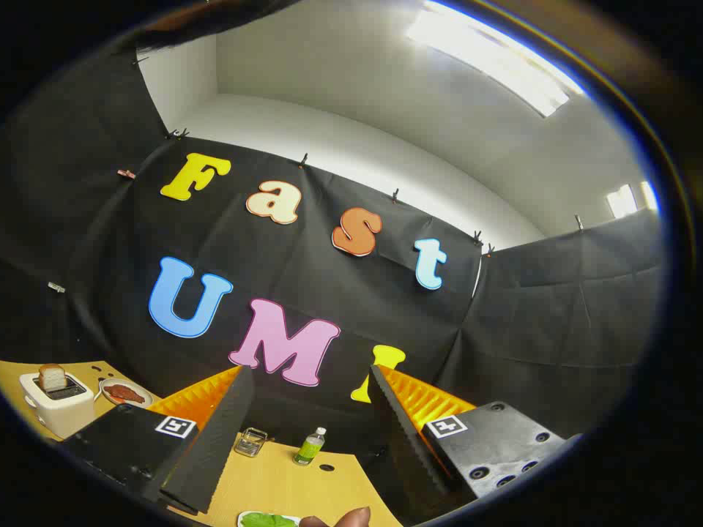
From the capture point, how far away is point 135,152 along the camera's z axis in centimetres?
72.8

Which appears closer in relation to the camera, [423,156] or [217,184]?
[217,184]

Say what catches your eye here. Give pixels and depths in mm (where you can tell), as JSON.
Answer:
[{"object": "small bottle", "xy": [310, 446], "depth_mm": 494}, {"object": "toaster", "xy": [58, 406]}, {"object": "worktop", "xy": [280, 479]}, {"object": "white tray", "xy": [245, 518]}]

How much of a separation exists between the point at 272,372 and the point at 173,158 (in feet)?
4.141

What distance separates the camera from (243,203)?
0.901 m

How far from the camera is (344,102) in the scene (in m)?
1.717

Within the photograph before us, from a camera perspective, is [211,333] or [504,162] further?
[504,162]

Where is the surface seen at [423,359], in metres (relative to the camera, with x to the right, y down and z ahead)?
(0.309, 0.441, 0.886)

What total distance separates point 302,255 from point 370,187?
1.732 feet

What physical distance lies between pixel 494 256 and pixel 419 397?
3.878 ft

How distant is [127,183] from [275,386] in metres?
1.303

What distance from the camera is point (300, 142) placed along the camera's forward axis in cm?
155.4

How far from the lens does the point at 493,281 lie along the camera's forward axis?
97.4 cm

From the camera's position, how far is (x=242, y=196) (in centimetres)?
91.2

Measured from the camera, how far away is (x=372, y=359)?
0.835 meters

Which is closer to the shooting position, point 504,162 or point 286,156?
point 286,156

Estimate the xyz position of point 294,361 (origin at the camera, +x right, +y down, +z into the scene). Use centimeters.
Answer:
(-19.0, 39.6, 75.9)

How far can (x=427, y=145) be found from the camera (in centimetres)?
195.1
